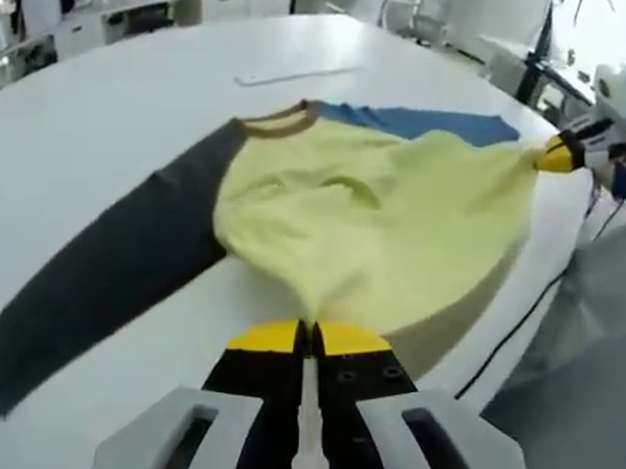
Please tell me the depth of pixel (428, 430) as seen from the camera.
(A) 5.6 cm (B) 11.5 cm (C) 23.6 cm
(A)

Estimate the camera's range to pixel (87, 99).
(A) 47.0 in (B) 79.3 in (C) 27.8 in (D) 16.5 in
(D)

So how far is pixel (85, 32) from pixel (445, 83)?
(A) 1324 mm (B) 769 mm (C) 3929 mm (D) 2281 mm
(D)

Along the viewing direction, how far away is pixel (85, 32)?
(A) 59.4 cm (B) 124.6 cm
(B)

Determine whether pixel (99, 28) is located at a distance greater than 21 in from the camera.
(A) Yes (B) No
(A)

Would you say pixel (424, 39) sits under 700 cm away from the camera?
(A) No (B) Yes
(B)

